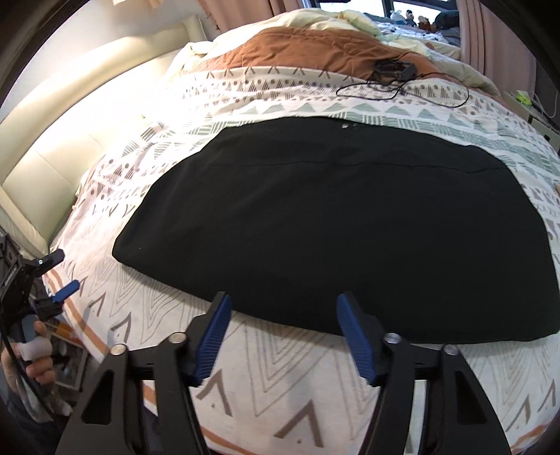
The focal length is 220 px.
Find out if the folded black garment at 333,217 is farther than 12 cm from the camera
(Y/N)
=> Y
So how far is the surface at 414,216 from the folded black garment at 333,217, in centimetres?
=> 9.4 cm
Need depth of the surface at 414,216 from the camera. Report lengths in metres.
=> 0.207 m
